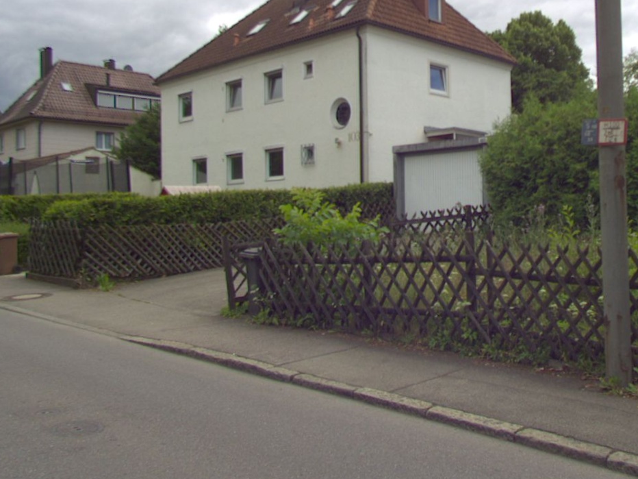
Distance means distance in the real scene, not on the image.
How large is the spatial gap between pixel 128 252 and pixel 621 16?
1117 centimetres

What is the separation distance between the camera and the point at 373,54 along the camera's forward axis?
2202 cm

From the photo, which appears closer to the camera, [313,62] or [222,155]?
[313,62]

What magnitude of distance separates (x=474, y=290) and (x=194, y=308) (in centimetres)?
541

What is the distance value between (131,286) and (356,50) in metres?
12.0

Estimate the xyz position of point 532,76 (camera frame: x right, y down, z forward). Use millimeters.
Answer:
(14614, -10842, 44771)

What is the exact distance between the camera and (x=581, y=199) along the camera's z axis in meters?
9.56

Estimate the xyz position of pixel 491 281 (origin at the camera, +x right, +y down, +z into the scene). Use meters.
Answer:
(1.62, 0.39, 6.27)

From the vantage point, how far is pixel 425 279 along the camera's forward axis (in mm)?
7606

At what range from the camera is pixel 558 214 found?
32.8 feet

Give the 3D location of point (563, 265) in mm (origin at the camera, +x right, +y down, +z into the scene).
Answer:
(2584, 281, 6975)

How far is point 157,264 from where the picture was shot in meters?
14.3

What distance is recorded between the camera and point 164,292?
12413 mm

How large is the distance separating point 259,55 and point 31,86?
28394 mm

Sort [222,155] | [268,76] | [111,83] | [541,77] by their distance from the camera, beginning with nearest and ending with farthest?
[268,76]
[222,155]
[541,77]
[111,83]

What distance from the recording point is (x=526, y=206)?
10.5m

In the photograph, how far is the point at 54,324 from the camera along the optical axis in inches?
398

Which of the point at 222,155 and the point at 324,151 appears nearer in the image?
the point at 324,151

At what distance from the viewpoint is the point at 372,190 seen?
61.0ft

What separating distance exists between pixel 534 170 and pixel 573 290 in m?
5.16

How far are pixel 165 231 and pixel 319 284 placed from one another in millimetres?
7082

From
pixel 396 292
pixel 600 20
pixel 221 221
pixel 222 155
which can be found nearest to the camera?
pixel 600 20

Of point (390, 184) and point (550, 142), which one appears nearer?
point (550, 142)
